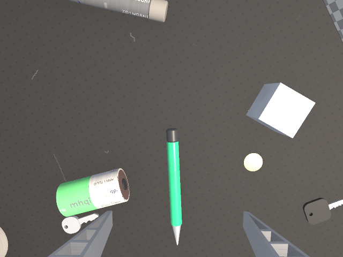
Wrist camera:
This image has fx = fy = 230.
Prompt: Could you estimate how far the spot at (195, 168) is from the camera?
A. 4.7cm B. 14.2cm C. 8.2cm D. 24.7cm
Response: D

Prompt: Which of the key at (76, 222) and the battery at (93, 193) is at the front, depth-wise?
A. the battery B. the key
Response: A

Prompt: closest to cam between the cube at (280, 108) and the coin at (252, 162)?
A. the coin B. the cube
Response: B

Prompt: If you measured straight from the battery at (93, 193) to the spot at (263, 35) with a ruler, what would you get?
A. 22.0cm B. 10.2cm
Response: A

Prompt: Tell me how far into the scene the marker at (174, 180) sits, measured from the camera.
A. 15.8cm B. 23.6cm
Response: B

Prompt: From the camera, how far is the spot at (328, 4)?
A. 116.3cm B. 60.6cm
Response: B

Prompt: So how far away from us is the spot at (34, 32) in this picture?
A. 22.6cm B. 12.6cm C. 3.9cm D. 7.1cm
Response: A

